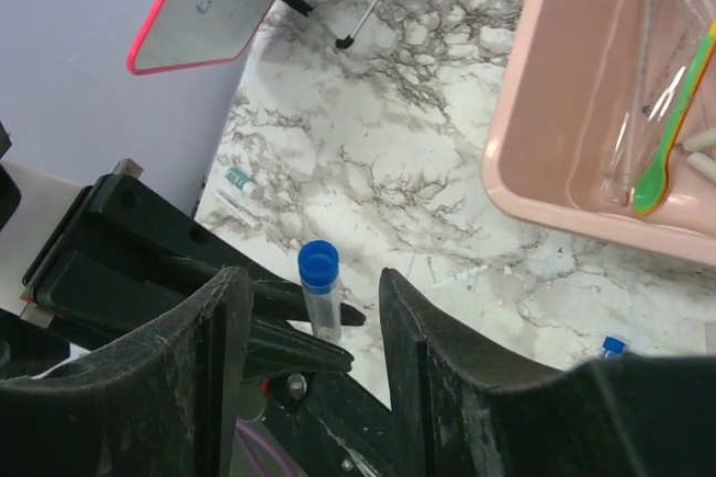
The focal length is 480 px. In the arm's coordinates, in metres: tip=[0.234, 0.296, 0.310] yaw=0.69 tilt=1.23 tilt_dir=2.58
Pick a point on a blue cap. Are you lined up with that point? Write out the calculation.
Blue cap: pixel (319, 258)
Where the gripper would land if lowered vertically: (585, 306)
Gap right in the image ≈ 0.000 m
Gap up in the image ≈ 0.006 m
Image right, in the arm's axes = (cos(yaw), sin(yaw)) = (cos(0.69), sin(0.69)) = (0.771, 0.637)
Image up, in the arm's axes = (-sin(yaw), cos(yaw)) = (-0.637, 0.771)
Move = gap right × image right + gap up × image up = 0.000 × (0.771, 0.637) + 0.006 × (-0.637, 0.771) = (-0.004, 0.005) m
Target = tip + move = (0.234, 0.296) + (-0.004, 0.005) = (0.230, 0.301) m
Length of the move = √((-0.004)² + 0.005²) = 0.006 m
Lined up (within 0.02 m)? 0.006 < 0.02, so yes
